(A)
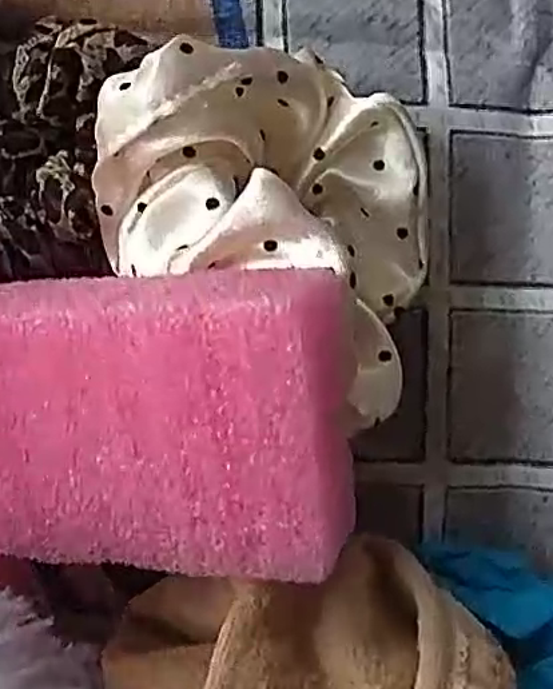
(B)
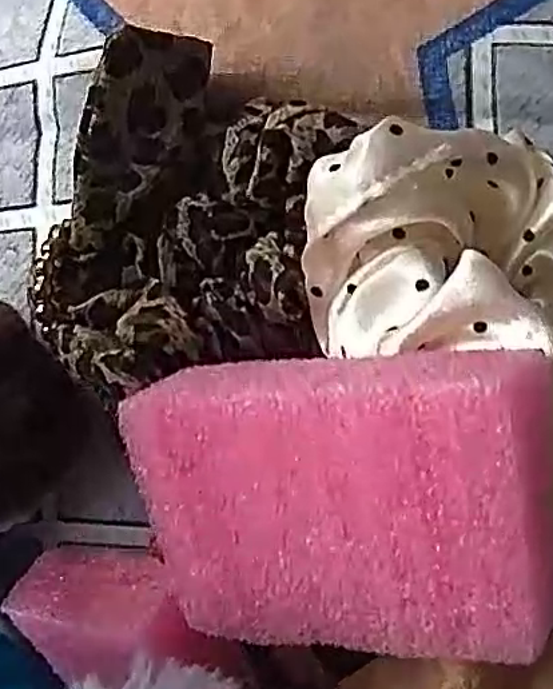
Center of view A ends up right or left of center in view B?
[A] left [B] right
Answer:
[B] right
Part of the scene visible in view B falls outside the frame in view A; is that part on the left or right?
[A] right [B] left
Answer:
[B] left
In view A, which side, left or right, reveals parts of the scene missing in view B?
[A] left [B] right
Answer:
[B] right
